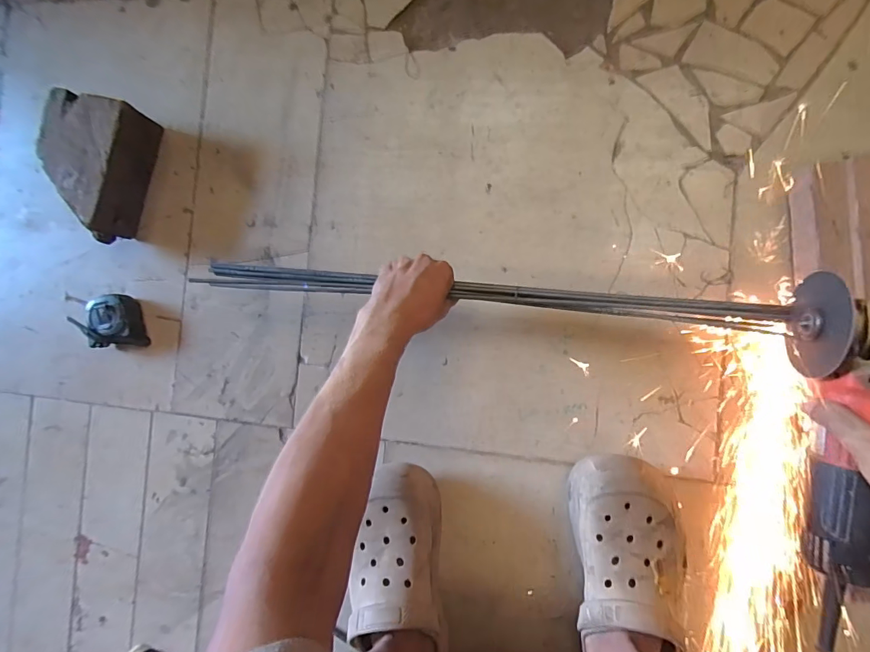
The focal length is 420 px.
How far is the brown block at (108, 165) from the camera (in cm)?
57.3
